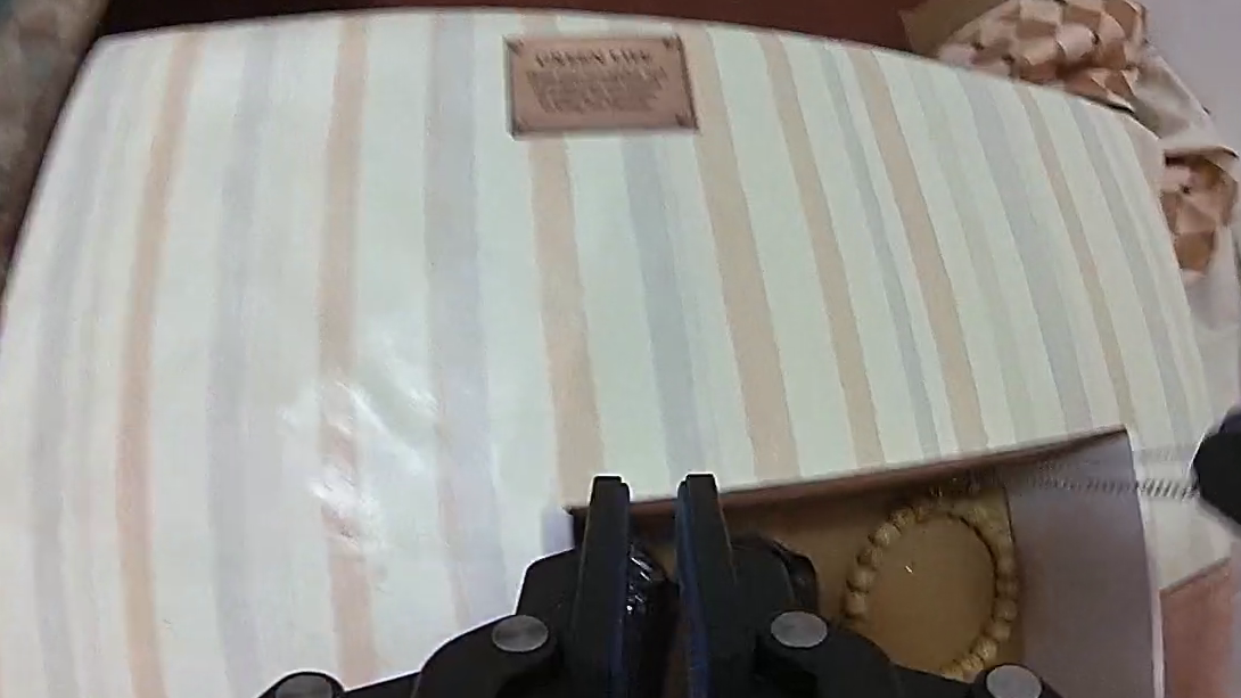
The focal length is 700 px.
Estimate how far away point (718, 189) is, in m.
0.27
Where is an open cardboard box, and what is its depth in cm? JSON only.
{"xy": [1084, 600], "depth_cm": 19.0}
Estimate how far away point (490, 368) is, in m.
0.23
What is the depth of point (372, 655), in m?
0.19
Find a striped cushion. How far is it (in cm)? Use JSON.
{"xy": [408, 269], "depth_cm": 23.5}
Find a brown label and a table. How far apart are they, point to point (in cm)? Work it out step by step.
Brown label: at (600, 84), depth ≈ 27.2 cm
Table: at (1193, 632), depth ≈ 23.1 cm
Gap across the image ≈ 37.5 cm
Depth gap = 27.2 − 23.1 = 4.1 cm
Total distance = √(gap across the image² + depth gap²) = √(37.5² + 4.1²) = 37.7 cm
